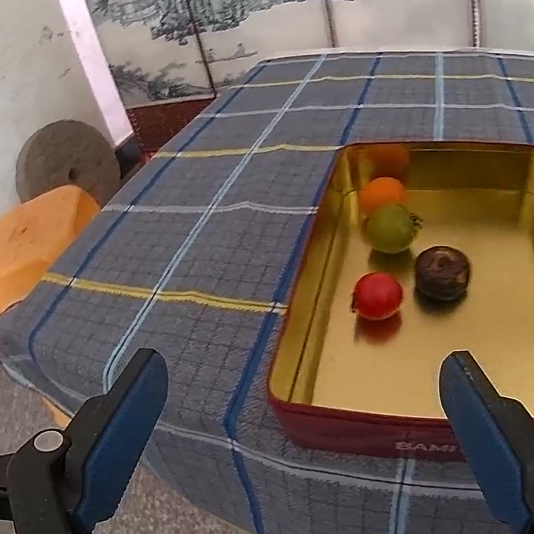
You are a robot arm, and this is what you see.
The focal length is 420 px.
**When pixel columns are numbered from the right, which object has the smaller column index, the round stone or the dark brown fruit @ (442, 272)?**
the dark brown fruit

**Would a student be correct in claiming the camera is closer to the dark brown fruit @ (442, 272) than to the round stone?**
yes

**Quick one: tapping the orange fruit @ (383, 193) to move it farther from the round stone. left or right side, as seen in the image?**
left

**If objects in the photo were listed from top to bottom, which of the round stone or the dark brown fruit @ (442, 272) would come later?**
the dark brown fruit

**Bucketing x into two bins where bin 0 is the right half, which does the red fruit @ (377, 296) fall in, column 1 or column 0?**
column 0

